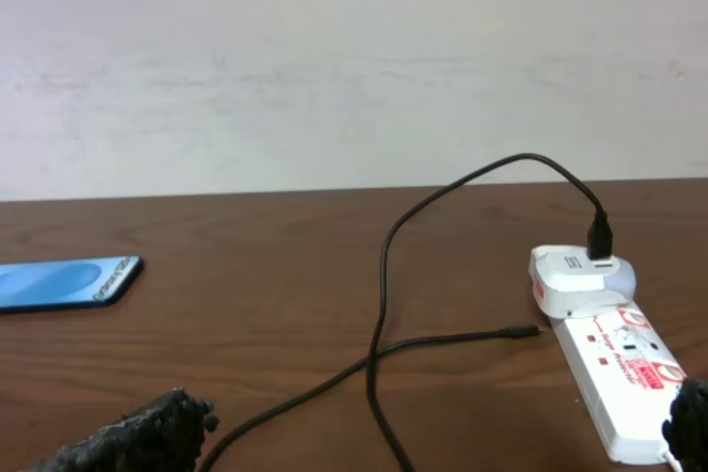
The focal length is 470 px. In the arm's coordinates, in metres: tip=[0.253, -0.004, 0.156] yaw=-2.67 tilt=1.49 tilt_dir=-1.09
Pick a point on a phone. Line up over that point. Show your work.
Phone: pixel (83, 283)
Where the gripper would land: below the picture
Error right in the picture ≈ -0.315 m
Error up in the picture ≈ 0.290 m
Picture right, in the arm's axes = (cos(yaw), sin(yaw)) = (cos(-2.67), sin(-2.67)) = (-0.891, -0.454)
Picture up, in the arm's axes = (-sin(yaw), cos(yaw)) = (0.454, -0.891)
Move = error right × picture right + error up × picture up = -0.315 × (-0.891, -0.454) + 0.290 × (0.454, -0.891) = (0.412, -0.115) m
Goal = tip + move = (0.253, -0.004) + (0.412, -0.115) = (0.665, -0.119) m
Length of the move = √(0.412² + (-0.115)²) = 0.428 m
Already lined up (within 0.02 m)? 0.428 ≥ 0.02, so no
